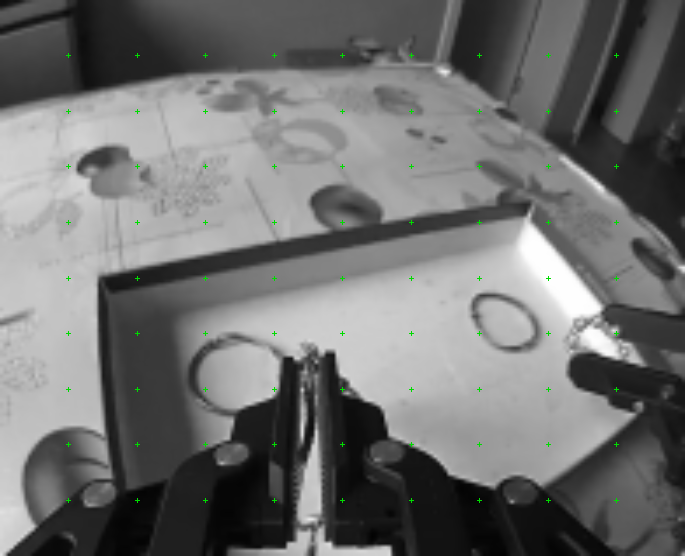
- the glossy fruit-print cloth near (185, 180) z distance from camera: 31.8 cm
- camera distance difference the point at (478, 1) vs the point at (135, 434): 157.1 cm
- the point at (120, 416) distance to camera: 16.6 cm
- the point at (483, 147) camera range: 43.0 cm
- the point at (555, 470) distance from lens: 19.6 cm
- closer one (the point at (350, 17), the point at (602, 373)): the point at (602, 373)
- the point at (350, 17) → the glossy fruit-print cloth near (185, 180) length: 126.6 cm
